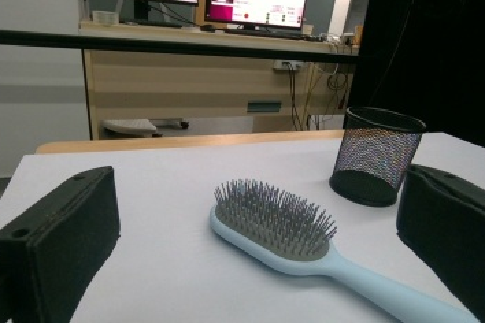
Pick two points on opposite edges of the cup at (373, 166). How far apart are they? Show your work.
Real size ≈ 12.3 cm
Opposite edges: (364, 204), (388, 111)
Size in the image = √((388 - 364)² + (204 - 111)²) = 96 px
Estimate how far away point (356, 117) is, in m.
0.331
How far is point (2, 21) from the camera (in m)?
1.070
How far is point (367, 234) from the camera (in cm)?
29.7
